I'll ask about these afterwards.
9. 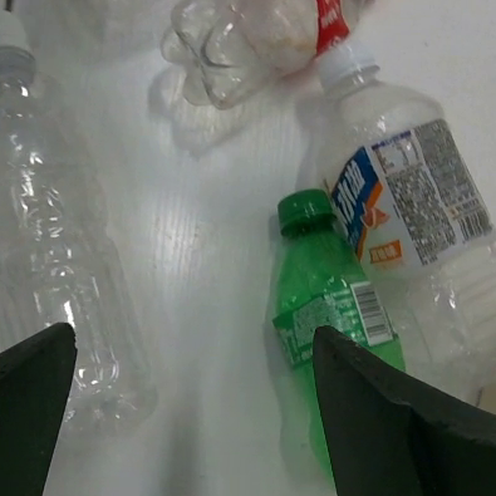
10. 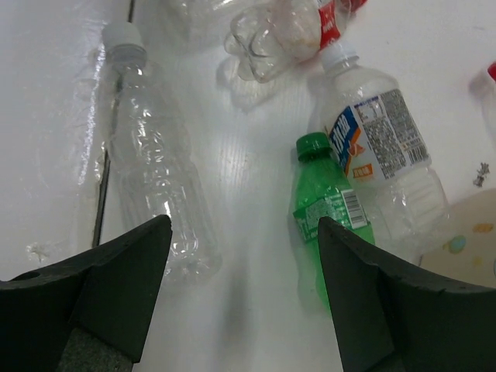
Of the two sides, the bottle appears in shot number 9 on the left.
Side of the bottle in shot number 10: left.
